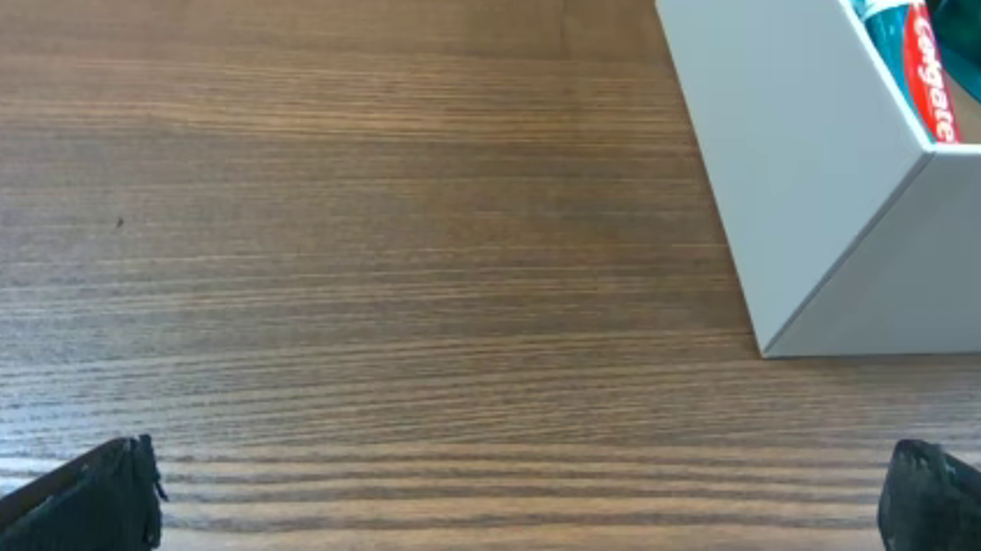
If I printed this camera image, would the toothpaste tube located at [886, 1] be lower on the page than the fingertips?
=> no
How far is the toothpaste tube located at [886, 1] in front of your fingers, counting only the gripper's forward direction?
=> around 21.2 centimeters
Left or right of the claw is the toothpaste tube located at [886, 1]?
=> right
